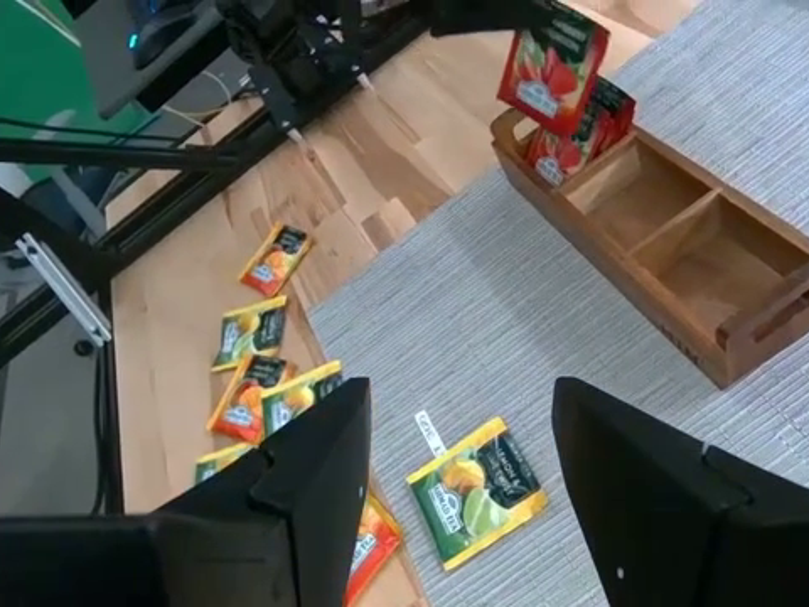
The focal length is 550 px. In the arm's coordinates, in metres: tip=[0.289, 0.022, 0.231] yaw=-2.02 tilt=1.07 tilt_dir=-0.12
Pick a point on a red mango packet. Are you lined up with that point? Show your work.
Red mango packet: at (557, 51)
Spot straight below the gripper: (672, 577)
Gap right in the image: about 0.022 m, after correcting for the viewing angle (in raw pixels, the point is left of the landing spot)
Gap up in the image: about 0.272 m
Image right, in the arm's axes = (cos(yaw), sin(yaw)) = (cos(-2.02), sin(-2.02)) = (-0.434, -0.901)
Image up, in the arm's axes = (-sin(yaw), cos(yaw)) = (0.901, -0.434)
Move = gap right * image right + gap up * image up = 0.022 * (-0.434, -0.901) + 0.272 * (0.901, -0.434) = (0.236, -0.138) m
New position = tip + move = (0.289, 0.022) + (0.236, -0.138) = (0.525, -0.116) m
Distance to move = sqrt(0.236^2 + (-0.138)^2) = 0.273 m
Lined up (within 0.02 m)? 0.273 >= 0.02, so no
